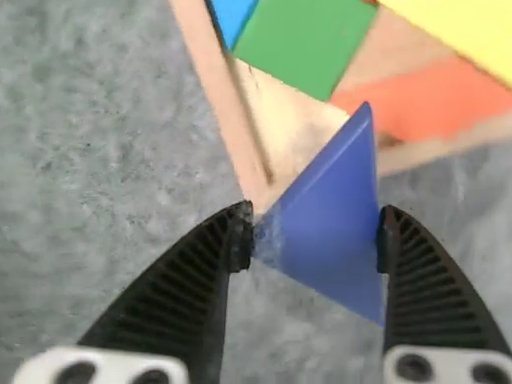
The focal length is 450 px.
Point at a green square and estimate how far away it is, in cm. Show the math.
Position in the image: (304, 32)
Edge pixels: (257, 3), (354, 53)
Apparent span = sqrt((354 - 257)**2 + (53 - 3)**2) = 109 px
Real span ~ 3.6 cm
Distance = focal length * real span / apparent span = 450 * 3.6 / 109 = 14.9 cm
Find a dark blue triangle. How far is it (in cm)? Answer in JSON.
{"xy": [317, 230], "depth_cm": 12.3}
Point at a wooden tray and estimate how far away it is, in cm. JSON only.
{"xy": [273, 127], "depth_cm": 16.2}
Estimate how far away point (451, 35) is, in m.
0.153
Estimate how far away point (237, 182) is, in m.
0.170
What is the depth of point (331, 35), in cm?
14.7
